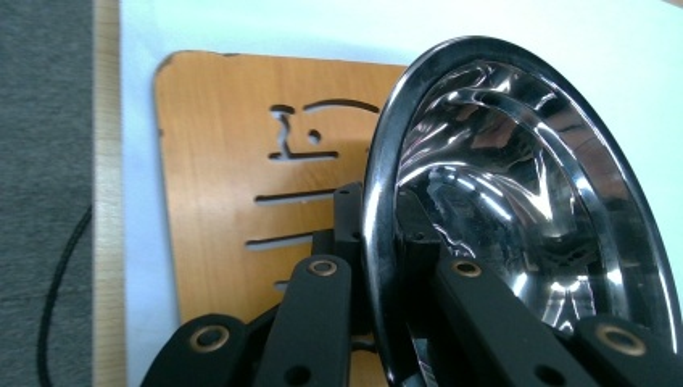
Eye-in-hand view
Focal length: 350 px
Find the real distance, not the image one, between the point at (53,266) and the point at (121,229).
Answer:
72.9 centimetres
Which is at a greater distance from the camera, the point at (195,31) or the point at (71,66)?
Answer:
the point at (71,66)
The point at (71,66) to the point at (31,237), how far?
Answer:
37.1 centimetres
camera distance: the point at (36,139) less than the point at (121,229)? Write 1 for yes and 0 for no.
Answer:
0
